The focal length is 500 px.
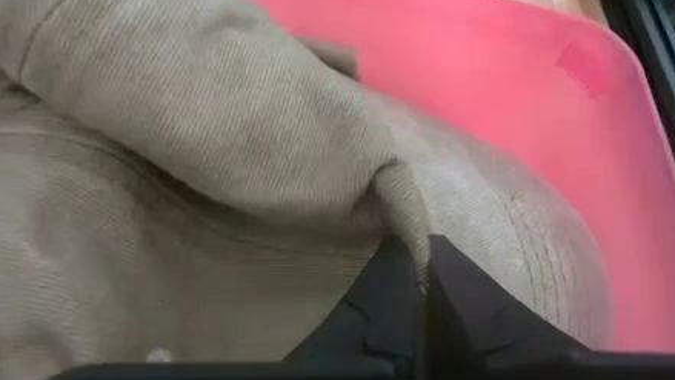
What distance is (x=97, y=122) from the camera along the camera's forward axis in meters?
0.111

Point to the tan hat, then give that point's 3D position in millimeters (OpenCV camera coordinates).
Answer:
[183,202], at (-38, 3, 127)

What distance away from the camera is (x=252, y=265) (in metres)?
0.128

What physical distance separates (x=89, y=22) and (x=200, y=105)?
0.090 feet

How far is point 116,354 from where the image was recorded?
109 millimetres

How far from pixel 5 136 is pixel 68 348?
4.9 cm

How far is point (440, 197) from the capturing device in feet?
0.382

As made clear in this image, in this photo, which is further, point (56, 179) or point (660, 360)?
point (56, 179)

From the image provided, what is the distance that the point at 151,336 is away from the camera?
0.387 ft

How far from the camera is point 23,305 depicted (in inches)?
4.01

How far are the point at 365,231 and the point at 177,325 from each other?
0.164ft

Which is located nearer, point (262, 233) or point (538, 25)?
point (262, 233)

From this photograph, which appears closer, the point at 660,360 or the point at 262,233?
the point at 660,360

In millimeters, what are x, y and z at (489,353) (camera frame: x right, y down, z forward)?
(19, 20, 61)

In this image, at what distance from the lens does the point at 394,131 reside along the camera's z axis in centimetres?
12.1

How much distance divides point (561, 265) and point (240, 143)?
0.086 m

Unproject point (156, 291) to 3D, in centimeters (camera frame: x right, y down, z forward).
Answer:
(-4.2, 2.4, 12.0)

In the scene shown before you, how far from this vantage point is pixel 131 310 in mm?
115
